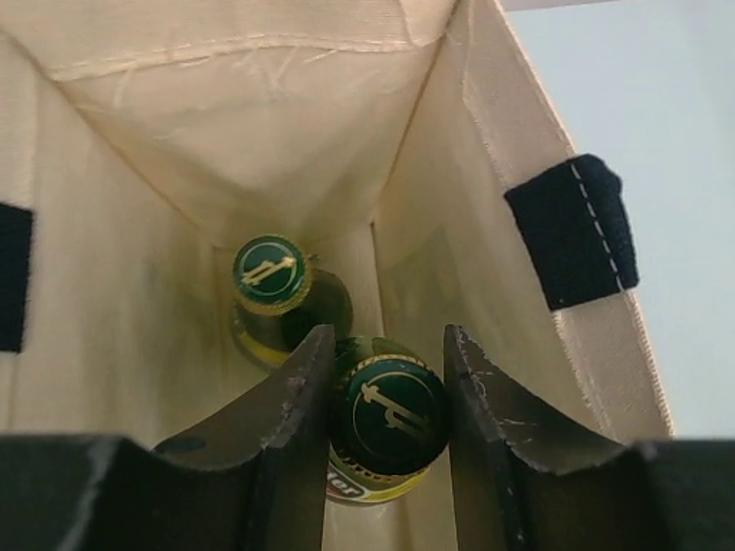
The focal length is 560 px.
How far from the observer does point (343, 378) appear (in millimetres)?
126

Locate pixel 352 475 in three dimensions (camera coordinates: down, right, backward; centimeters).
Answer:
(4.5, -0.3, -12.5)

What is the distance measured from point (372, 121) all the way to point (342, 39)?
1.79 inches

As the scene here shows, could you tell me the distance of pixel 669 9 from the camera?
1.485 ft

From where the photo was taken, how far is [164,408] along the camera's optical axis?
25.1 centimetres

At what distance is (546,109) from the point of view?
144 millimetres

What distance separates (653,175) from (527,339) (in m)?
0.30

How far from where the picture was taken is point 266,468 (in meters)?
0.07

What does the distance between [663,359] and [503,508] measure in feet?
1.24

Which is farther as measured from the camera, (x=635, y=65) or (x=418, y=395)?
(x=635, y=65)

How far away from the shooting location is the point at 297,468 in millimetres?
89

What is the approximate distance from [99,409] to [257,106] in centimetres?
11.4

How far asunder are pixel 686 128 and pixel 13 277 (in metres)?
0.46

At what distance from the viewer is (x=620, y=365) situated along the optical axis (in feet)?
0.47

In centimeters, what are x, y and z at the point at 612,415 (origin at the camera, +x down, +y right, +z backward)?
(3.8, 6.7, -15.0)

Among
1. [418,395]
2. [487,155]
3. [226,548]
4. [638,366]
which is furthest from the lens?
[487,155]

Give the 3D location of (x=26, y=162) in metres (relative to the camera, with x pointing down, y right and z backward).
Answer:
(-0.031, -0.093, -0.157)

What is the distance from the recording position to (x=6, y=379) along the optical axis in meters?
0.15

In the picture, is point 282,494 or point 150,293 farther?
point 150,293

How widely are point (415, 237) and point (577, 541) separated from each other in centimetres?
24.8

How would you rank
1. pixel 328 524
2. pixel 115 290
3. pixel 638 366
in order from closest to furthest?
pixel 638 366 < pixel 115 290 < pixel 328 524

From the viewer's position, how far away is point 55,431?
0.17m

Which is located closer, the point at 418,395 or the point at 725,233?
the point at 418,395
